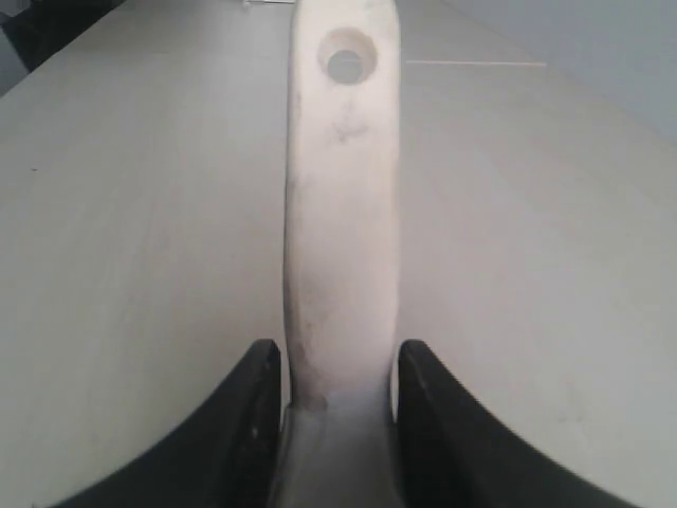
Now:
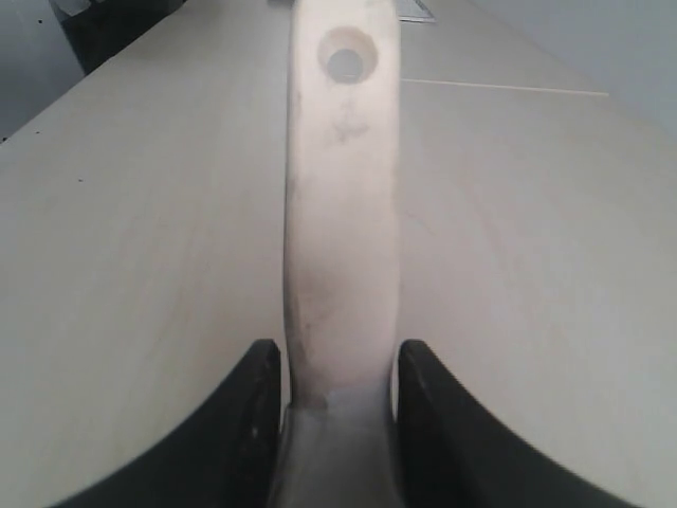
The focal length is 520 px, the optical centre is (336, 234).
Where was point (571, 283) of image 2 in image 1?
[516, 233]
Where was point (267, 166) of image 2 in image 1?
[222, 146]
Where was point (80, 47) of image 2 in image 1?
[23, 47]
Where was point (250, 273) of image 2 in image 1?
[212, 244]
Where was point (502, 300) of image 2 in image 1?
[453, 251]
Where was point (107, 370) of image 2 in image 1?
[76, 340]
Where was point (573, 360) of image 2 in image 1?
[519, 298]
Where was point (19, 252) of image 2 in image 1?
out of view
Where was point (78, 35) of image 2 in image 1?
[20, 35]
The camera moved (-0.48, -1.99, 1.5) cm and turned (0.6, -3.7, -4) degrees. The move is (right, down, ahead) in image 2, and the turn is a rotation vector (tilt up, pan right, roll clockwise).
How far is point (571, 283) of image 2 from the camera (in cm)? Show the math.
Same point in image 1: (516, 233)
Lens distortion: small
Corrected for the turn = (516, 233) rotated by (-0.6, 3.7, 4) degrees = (554, 253)
Disparity in y = 253 - 283 = -30 px
Pixels from centre = 253 - 234 = 19 px
Depth = (focal length · move down - pixels from centre · move ahead) / disparity = (520 · (-1.99) - 19 · 1.5) / (-30) = (-1034.8 - 28.5) / (-30) = -1063.3 / (-30) = 35.4 cm
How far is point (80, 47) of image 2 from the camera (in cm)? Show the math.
Same point in image 1: (23, 47)
Lens distortion: small
Corrected for the turn = (23, 47) rotated by (-0.6, 3.7, 4) degrees = (81, 40)
Disparity in y = 40 - 47 = -7 px, too small to triangulate
Depth by eye ≈ 117.8 cm
